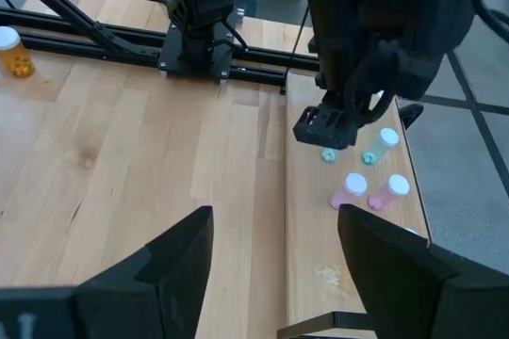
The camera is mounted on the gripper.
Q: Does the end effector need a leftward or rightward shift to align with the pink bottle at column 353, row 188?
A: right
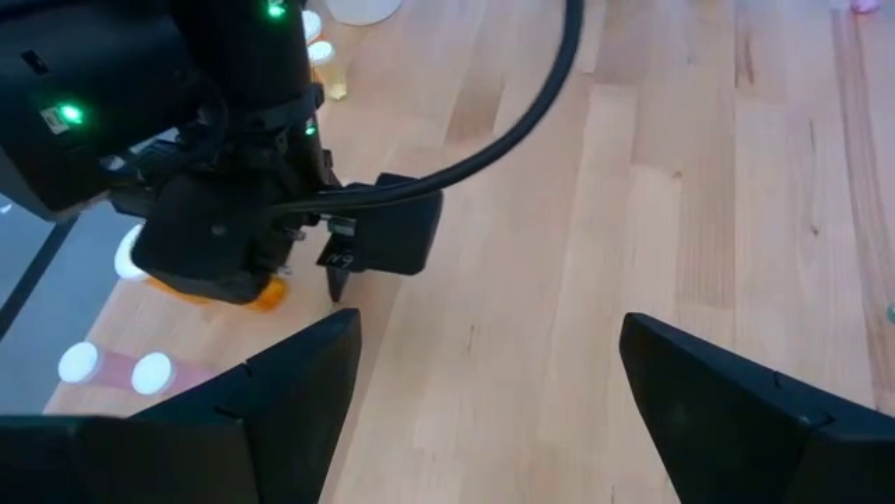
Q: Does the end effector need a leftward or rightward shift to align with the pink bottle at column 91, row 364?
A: left
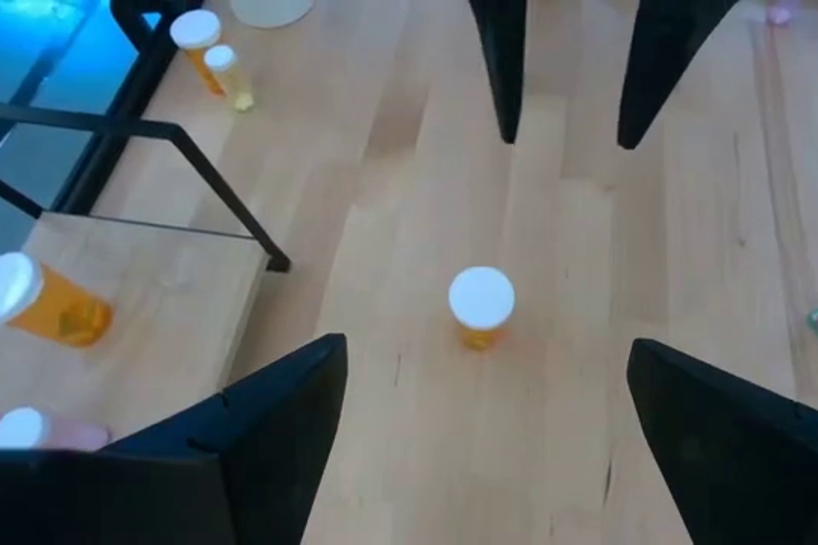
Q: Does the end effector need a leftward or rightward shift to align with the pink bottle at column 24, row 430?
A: left
